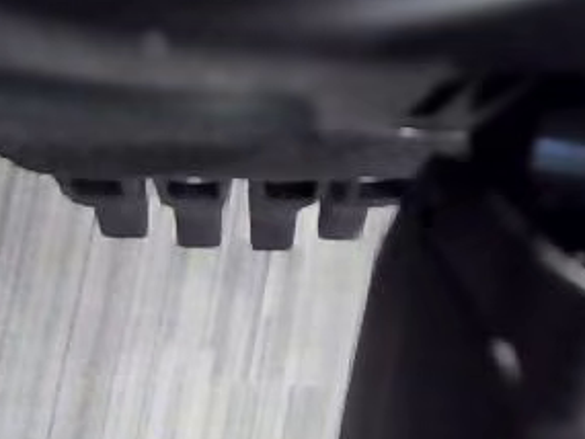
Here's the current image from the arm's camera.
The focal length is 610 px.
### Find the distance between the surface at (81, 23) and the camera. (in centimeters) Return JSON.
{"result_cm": 4.6}

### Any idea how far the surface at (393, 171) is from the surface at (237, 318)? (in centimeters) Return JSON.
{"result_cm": 82.8}

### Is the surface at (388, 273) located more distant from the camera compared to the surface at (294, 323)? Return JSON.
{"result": false}

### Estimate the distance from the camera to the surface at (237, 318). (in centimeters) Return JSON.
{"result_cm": 88.7}

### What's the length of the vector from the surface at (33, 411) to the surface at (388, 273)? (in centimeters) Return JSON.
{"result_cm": 73.1}

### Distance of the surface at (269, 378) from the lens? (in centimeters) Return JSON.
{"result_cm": 94.3}

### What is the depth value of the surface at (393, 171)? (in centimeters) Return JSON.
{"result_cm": 8.0}

